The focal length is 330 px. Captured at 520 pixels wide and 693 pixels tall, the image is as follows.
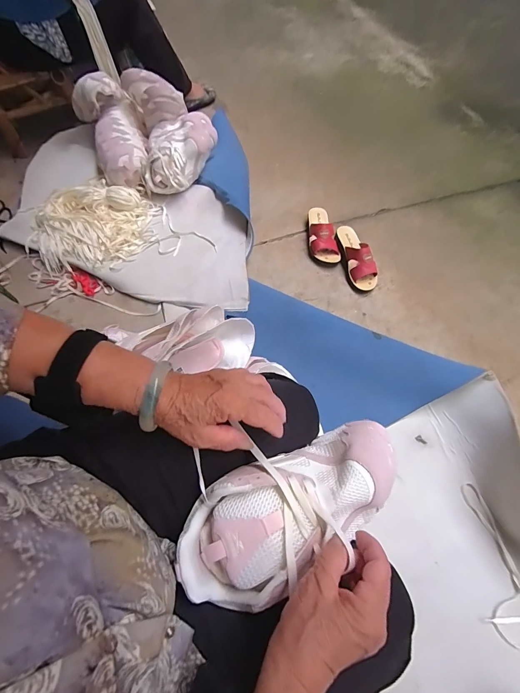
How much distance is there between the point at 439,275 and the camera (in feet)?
3.257

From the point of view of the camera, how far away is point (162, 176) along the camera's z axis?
1.004 m

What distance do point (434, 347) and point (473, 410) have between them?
20.3 cm

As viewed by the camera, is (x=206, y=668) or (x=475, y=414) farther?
(x=475, y=414)

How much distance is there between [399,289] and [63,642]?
1.008m

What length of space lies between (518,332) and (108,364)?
3.532 feet

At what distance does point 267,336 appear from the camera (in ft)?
2.903

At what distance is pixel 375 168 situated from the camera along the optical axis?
1204 mm

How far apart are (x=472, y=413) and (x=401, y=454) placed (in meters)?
0.199

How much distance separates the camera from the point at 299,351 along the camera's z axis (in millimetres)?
860

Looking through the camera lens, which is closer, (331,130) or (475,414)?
(475,414)

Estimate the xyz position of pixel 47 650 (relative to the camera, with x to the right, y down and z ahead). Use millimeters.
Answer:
(-107, 153, 165)

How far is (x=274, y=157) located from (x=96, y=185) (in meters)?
0.627

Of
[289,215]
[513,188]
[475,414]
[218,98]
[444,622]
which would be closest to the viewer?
[444,622]

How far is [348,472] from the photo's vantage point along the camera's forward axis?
0.330m

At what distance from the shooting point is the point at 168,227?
102.8 centimetres

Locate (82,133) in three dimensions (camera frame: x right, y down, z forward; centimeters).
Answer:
(-60.6, -72.7, 111.9)

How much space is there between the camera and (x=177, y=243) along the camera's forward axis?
98.8cm

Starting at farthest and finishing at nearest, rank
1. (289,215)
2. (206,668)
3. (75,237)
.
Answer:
(289,215) → (75,237) → (206,668)

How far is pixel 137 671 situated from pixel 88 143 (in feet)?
4.670

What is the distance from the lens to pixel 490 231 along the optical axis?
1087mm

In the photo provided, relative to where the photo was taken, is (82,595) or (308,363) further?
(308,363)

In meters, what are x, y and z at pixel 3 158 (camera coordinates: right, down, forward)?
(-0.887, -0.650, 1.134)
